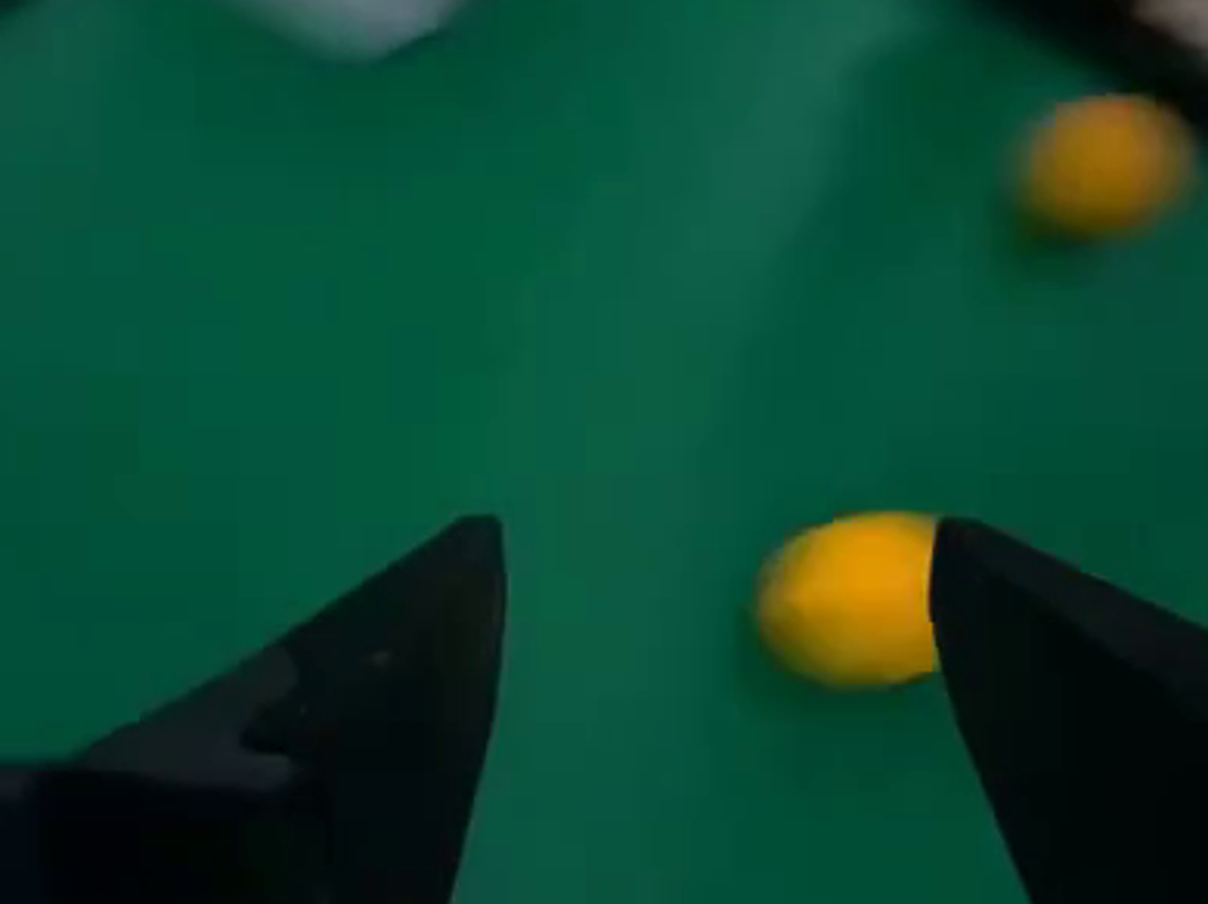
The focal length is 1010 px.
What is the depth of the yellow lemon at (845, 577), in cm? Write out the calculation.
True span ~ 5.2 cm
Opposite edges: (845, 515), (845, 685)
Span in the image = 685 - 515 = 170 px
Depth = focal length * true span / span in the image = 1010 * 5.2 / 170 = 30.9 cm
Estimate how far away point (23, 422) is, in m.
0.281
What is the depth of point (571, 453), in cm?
33.5
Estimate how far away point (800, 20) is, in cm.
50.1
